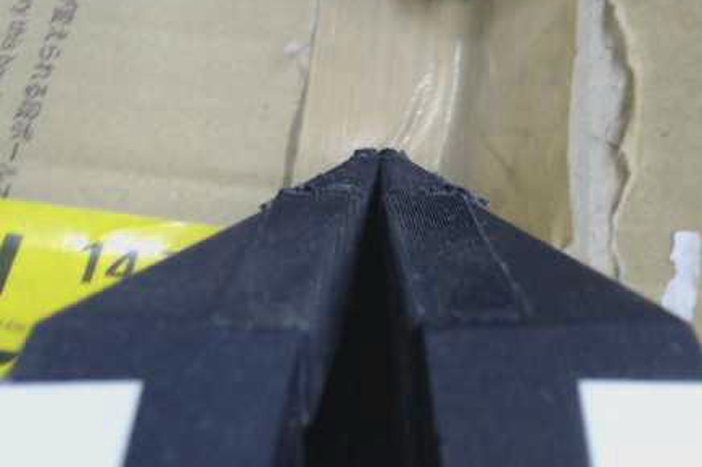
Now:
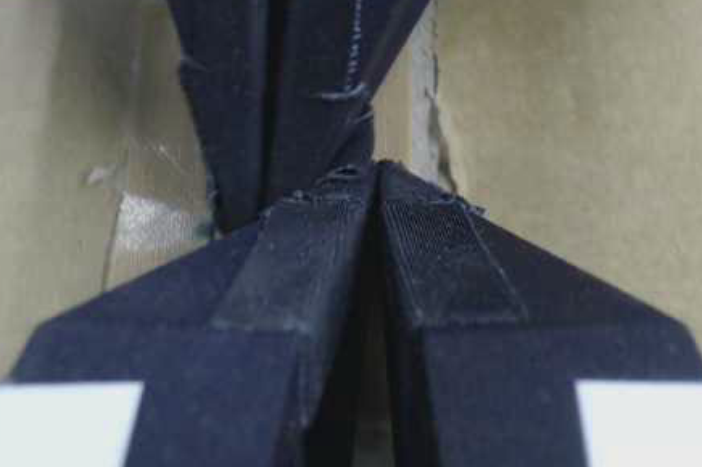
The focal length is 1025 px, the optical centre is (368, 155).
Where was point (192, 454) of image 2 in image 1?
on the gripper
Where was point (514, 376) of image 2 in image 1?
on the gripper
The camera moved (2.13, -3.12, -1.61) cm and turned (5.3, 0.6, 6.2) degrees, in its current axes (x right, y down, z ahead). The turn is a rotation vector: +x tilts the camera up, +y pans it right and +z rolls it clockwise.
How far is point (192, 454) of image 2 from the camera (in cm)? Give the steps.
In image 1: it moves with the camera, so can't triangulate
Depth by eye: about 6.3 cm
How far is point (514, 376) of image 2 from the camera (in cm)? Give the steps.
In image 1: it moves with the camera, so can't triangulate
Depth by eye: about 6.9 cm
